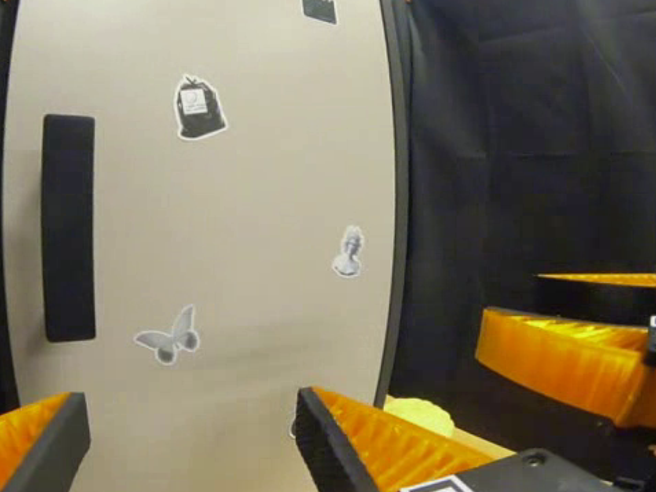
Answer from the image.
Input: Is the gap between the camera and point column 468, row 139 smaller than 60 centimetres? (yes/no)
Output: no
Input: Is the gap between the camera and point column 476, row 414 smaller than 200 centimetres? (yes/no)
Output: yes
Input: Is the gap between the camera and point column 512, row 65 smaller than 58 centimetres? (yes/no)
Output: no
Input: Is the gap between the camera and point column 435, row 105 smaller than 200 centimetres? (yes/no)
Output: yes
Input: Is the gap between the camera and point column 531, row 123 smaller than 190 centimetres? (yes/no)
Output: yes
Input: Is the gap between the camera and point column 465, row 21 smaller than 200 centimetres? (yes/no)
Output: yes
